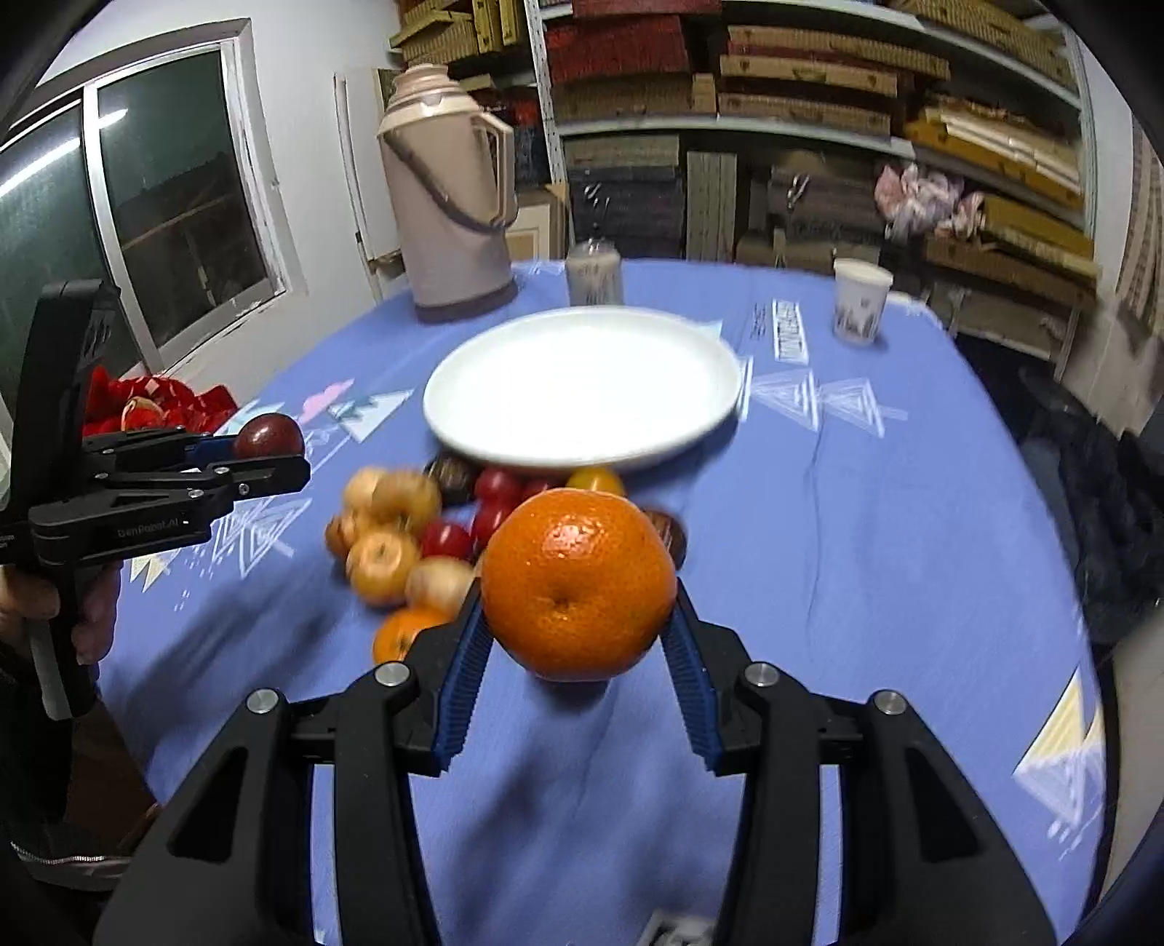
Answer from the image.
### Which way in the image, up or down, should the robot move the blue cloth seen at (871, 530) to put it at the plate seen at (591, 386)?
Up

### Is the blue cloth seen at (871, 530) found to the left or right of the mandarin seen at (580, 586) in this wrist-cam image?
Right

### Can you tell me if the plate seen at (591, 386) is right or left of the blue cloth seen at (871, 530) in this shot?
Left

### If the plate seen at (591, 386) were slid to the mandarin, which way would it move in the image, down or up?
Down

